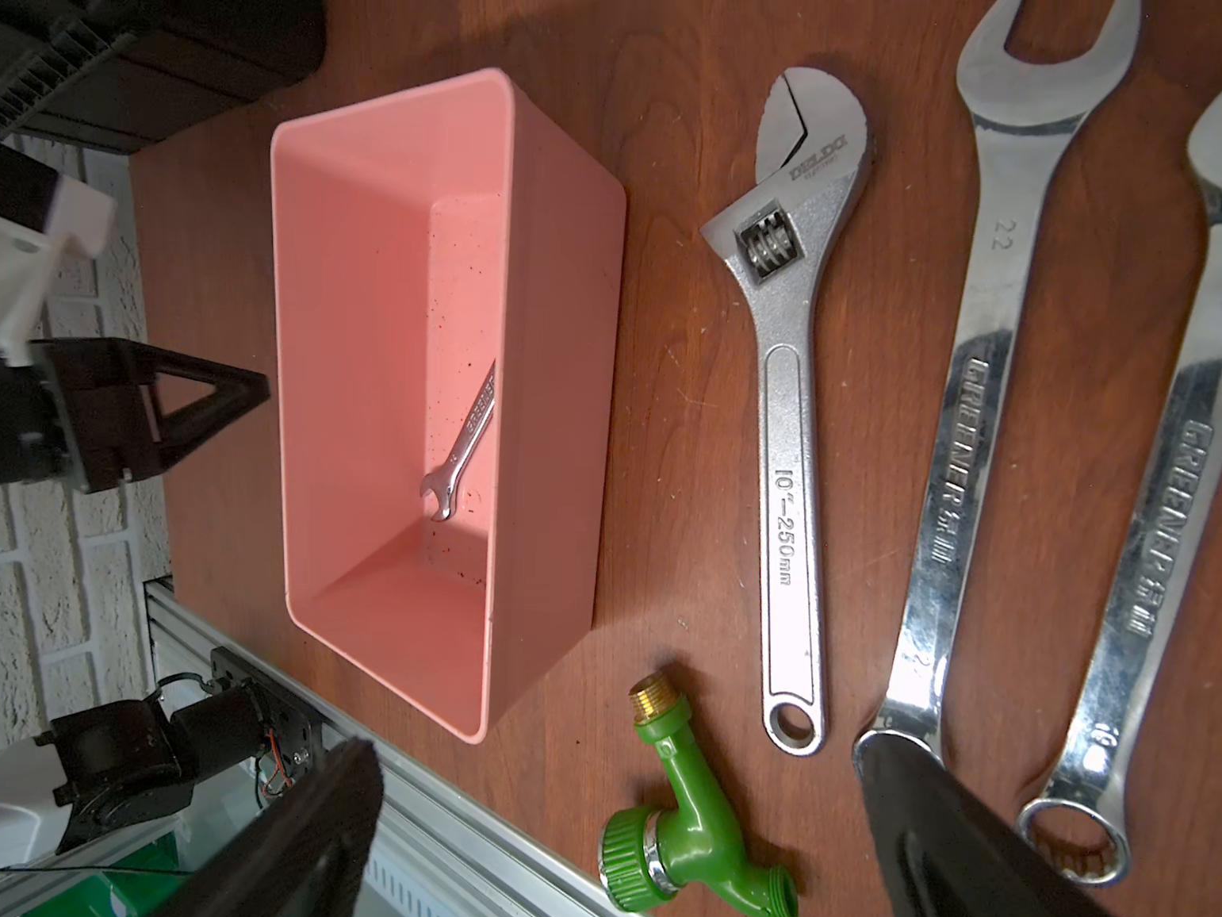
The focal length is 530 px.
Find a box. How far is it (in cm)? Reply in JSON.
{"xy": [558, 370], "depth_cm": 20.8}
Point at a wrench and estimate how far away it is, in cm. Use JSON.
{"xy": [465, 435], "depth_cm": 31.0}
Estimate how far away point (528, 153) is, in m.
0.172
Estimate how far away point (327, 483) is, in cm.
27.9
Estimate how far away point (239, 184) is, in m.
0.427
